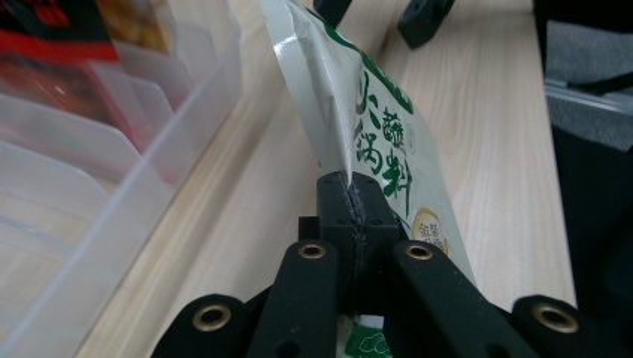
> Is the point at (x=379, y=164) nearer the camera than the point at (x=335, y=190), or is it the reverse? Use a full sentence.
From the camera's viewpoint, the closer of the point at (x=379, y=164) and the point at (x=335, y=190) is the point at (x=335, y=190).
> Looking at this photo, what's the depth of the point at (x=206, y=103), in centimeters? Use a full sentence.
Along the camera's viewing axis, the point at (x=206, y=103) is 18.8 centimetres out.
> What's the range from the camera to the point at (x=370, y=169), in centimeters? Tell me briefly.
The point at (x=370, y=169) sits 12.5 centimetres from the camera.
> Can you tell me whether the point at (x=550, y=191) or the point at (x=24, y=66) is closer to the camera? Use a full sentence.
From the camera's viewpoint, the closer of the point at (x=550, y=191) and the point at (x=24, y=66) is the point at (x=24, y=66).
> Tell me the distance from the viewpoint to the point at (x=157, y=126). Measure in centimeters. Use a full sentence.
The point at (x=157, y=126) has a depth from the camera of 16.9 centimetres.
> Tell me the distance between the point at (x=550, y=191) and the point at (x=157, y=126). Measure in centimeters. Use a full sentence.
The distance from the point at (x=550, y=191) to the point at (x=157, y=126) is 23.2 centimetres.
